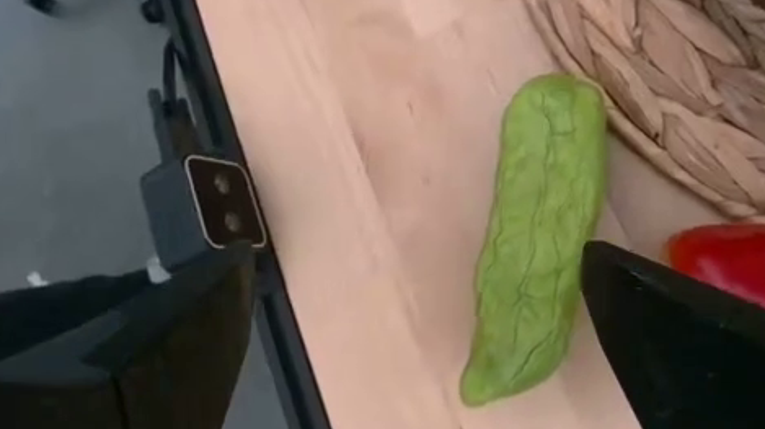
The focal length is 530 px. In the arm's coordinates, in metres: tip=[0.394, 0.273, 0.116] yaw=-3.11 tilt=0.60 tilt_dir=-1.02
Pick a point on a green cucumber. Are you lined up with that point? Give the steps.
Green cucumber: at (547, 207)
Spot straight below the gripper: (487, 255)
Gap right in the image ≈ 0.023 m
Gap up in the image ≈ 0.017 m
Image right, in the arm's axes = (cos(yaw), sin(yaw)) = (cos(-3.11), sin(-3.11)) = (-1.000, -0.032)
Image up, in the arm's axes = (-sin(yaw), cos(yaw)) = (0.032, -1.000)
Move = gap right × image right + gap up × image up = 0.023 × (-1.000, -0.032) + 0.017 × (0.032, -1.000) = (-0.022, -0.018) m
Goal = tip + move = (0.394, 0.273) + (-0.022, -0.018) = (0.372, 0.255) m
Length of the move = √((-0.022)² + (-0.018)²) = 0.028 m
Lined up (within 0.02 m)? 0.028 ≥ 0.02, so no
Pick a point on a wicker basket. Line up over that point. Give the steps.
Wicker basket: at (757, 98)
Spot straight below the gripper: (487, 255)
Gap right in the image ≈ 0.099 m
Gap up in the image ≈ 0.058 m
Image right, in the arm's axes = (cos(yaw), sin(yaw)) = (cos(-3.11), sin(-3.11)) = (-1.000, -0.032)
Image up, in the arm's axes = (-sin(yaw), cos(yaw)) = (0.032, -1.000)
Move = gap right × image right + gap up × image up = 0.099 × (-1.000, -0.032) + 0.058 × (0.032, -1.000) = (-0.097, -0.061) m
Goal = tip + move = (0.394, 0.273) + (-0.097, -0.061) = (0.297, 0.212) m
Length of the move = √((-0.097)² + (-0.061)²) = 0.115 m
Lined up to begin with (within 0.02 m)? 0.115 ≥ 0.02, so no
